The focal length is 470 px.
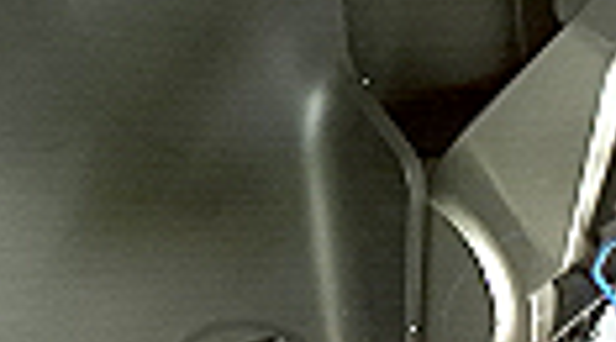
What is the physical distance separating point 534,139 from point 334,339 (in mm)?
157

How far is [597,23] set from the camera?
0.17 meters

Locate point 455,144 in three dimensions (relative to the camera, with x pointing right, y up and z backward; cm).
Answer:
(7.1, 1.3, -22.4)

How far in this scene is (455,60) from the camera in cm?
33.1

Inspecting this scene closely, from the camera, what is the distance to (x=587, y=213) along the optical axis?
18.8 centimetres

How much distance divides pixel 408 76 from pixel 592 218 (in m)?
0.15

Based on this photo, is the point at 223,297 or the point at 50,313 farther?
the point at 223,297

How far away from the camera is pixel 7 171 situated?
174mm

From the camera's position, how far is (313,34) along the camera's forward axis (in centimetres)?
23.1

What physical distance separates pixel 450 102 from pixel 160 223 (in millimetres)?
221

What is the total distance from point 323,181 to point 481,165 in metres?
0.08

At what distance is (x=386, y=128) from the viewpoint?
0.23 m

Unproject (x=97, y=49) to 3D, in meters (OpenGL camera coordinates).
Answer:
(-0.079, 0.045, -0.182)

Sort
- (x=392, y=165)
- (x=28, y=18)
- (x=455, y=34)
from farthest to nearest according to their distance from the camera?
(x=455, y=34) → (x=392, y=165) → (x=28, y=18)

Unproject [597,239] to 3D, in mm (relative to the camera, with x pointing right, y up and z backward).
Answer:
(123, -29, -192)

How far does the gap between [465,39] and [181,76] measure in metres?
0.22

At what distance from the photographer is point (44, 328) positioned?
0.622 feet

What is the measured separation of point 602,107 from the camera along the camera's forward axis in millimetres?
175

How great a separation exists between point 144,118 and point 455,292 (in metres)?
0.17

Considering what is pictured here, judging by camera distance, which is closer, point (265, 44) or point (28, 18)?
point (28, 18)

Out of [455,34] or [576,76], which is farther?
[455,34]

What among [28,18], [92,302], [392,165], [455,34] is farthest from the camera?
[455,34]

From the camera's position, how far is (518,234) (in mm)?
208
